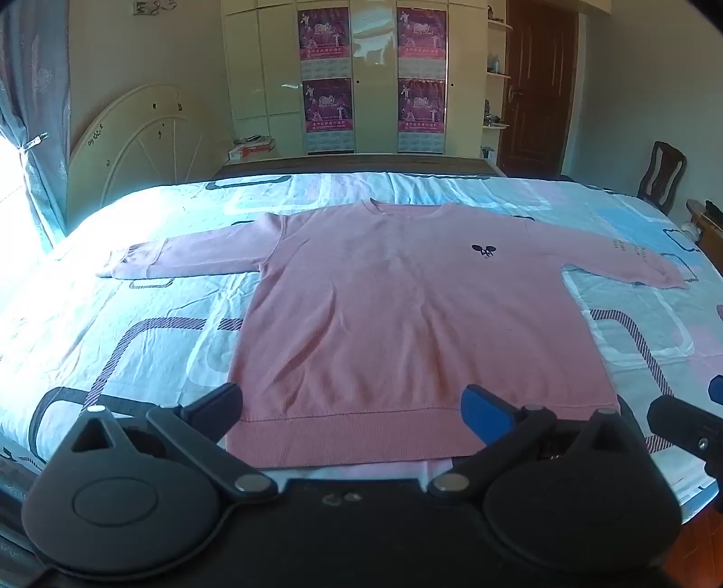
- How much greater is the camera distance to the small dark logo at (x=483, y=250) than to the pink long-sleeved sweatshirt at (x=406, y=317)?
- 0.114 metres.
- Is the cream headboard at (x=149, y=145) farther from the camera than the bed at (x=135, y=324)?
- Yes.
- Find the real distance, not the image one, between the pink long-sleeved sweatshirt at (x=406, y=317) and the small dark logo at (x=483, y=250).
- 0.227 metres.
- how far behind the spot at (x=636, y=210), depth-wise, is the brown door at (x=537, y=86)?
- 1.728 metres.
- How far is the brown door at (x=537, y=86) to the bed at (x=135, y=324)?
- 3.679 metres.
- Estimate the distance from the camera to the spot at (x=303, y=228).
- 0.644 metres.
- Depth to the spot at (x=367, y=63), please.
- 2.116 metres.
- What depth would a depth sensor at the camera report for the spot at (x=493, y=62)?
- 2.240 metres.
